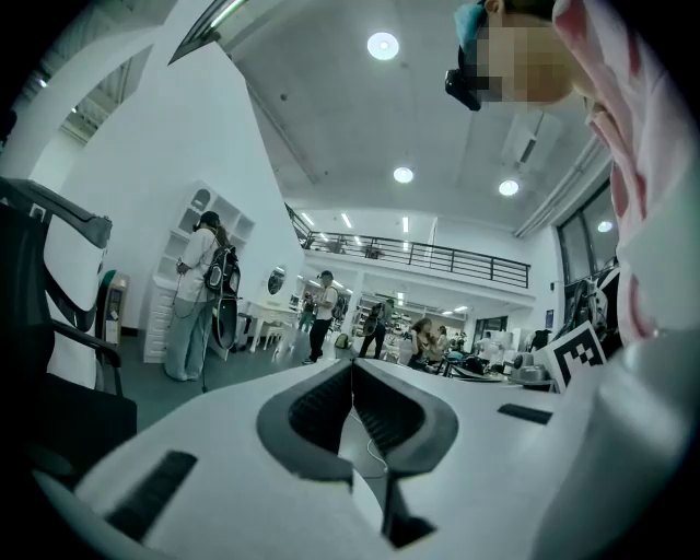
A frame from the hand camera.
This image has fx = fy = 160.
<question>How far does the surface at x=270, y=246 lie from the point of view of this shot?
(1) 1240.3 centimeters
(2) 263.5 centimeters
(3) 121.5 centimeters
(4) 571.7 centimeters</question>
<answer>(2) 263.5 centimeters</answer>
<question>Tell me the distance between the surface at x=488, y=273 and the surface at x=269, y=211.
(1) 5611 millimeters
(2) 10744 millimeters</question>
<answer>(1) 5611 millimeters</answer>
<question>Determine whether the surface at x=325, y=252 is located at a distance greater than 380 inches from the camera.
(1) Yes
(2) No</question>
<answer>(2) No</answer>
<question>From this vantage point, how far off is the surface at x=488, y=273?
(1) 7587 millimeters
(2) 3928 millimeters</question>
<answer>(2) 3928 millimeters</answer>
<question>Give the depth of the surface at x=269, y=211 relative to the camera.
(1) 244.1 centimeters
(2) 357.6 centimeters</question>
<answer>(1) 244.1 centimeters</answer>
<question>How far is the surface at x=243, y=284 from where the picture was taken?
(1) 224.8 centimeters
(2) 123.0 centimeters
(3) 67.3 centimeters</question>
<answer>(1) 224.8 centimeters</answer>
